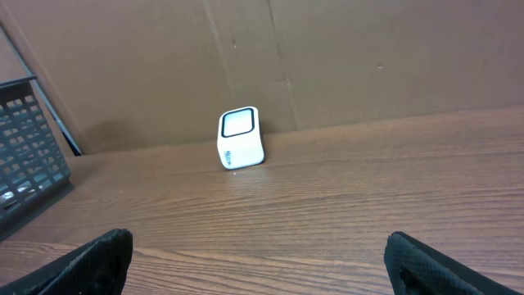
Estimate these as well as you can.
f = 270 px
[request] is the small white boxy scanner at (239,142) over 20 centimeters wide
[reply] nope
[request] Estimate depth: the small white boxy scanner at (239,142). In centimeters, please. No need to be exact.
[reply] 53 centimeters
